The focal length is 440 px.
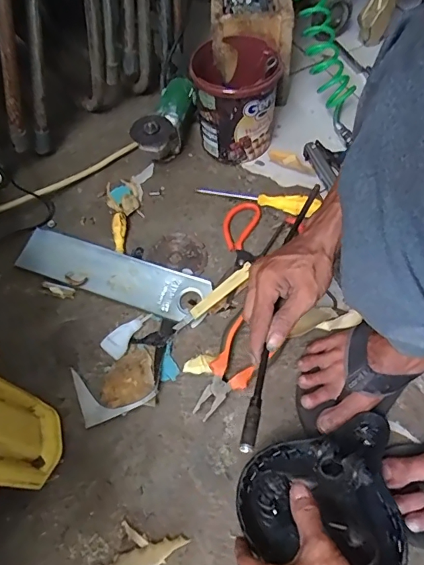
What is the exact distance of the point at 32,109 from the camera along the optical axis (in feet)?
2.42

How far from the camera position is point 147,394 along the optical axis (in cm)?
56.3

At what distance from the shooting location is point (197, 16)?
2.841ft

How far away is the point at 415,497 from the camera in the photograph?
48.9 centimetres

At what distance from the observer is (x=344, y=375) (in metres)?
0.56

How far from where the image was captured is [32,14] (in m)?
0.66

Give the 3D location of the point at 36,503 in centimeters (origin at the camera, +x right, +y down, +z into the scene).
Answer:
(-20.7, 26.0, 52.2)

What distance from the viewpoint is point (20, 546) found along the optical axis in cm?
50.4

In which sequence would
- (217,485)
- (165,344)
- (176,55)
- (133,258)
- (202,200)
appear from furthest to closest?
1. (176,55)
2. (202,200)
3. (133,258)
4. (165,344)
5. (217,485)

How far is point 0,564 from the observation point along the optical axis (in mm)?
496

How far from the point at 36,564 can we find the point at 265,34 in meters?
0.82

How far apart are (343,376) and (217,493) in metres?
0.21

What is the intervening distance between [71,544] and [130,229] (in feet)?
1.44

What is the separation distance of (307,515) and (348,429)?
147 mm

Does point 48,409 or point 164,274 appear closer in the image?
point 48,409

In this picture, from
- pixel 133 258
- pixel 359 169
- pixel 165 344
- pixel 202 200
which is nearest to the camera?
pixel 359 169

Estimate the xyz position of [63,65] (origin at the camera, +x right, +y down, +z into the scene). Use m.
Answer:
(-0.319, -0.466, 0.946)

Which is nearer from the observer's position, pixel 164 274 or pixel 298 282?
pixel 298 282

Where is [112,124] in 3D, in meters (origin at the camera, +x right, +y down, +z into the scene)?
(-0.193, -0.309, 0.857)

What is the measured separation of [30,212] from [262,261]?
44.6 cm

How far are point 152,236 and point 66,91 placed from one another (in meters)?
0.50

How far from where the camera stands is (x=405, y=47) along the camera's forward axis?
23.8 cm

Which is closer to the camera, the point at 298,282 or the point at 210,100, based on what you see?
the point at 298,282
